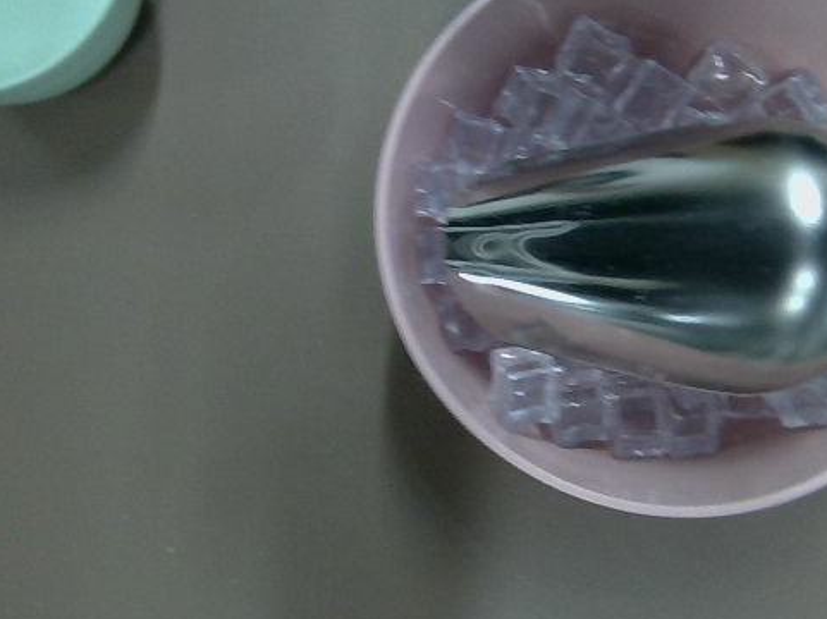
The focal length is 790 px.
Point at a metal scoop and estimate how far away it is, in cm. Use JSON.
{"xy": [721, 258], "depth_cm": 25.0}
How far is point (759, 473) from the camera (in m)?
0.277
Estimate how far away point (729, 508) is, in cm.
25.5
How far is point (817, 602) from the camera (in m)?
0.345
